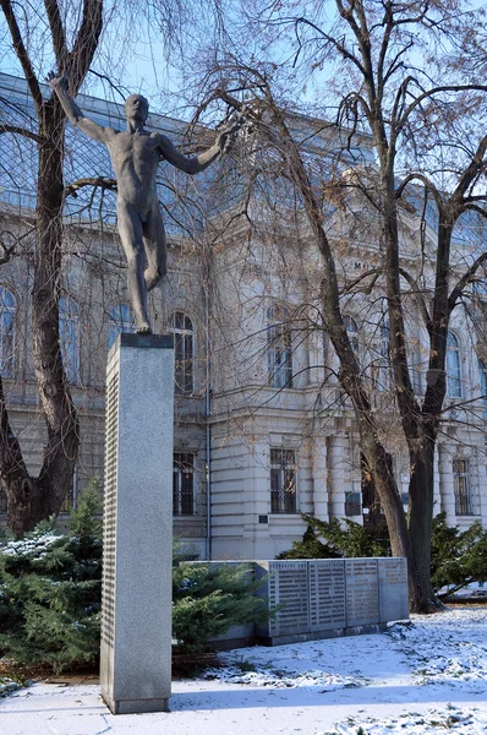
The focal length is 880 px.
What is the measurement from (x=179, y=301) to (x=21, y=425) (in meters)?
14.3

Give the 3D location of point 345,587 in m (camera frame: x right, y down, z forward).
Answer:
(1.57, 3.37, 13.50)

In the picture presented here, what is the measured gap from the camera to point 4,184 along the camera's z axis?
49.6 feet

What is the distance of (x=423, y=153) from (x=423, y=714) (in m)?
12.3

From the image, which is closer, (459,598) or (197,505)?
(459,598)

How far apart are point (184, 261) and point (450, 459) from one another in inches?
1013

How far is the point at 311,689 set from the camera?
8.76 m

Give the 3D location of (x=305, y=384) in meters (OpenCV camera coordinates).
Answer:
(2.40, 0.64, 34.16)

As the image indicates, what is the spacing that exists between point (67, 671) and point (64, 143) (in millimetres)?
7156

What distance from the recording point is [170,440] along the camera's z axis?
824 cm

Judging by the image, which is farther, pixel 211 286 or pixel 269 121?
pixel 269 121

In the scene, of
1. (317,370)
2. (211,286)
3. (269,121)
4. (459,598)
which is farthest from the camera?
(317,370)

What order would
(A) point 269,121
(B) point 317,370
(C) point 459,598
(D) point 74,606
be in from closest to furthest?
(D) point 74,606, (A) point 269,121, (C) point 459,598, (B) point 317,370

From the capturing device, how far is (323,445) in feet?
110

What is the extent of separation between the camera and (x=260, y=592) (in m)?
12.2

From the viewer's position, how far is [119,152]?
8.88 metres

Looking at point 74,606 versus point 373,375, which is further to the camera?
point 373,375

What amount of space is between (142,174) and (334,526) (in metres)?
13.1

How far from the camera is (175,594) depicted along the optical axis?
10086mm

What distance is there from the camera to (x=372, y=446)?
1692 cm

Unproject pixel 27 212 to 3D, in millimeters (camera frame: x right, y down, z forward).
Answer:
(-3986, -2857, 16219)

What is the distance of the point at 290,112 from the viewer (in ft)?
53.4

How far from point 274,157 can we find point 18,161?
4.12 metres
